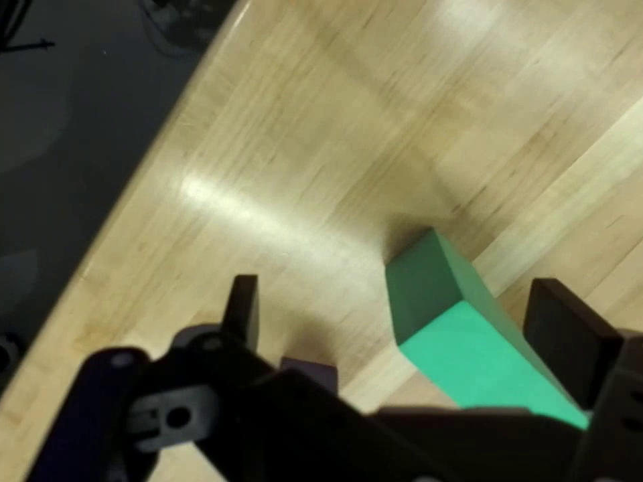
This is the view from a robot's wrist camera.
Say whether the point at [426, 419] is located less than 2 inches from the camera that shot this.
nope
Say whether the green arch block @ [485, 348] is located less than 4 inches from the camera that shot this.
nope
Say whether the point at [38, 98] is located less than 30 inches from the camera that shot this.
nope
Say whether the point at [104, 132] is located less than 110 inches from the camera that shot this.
yep
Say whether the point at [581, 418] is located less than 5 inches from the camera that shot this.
nope
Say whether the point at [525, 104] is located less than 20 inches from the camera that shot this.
yep
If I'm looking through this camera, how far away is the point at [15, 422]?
around 13.6 inches
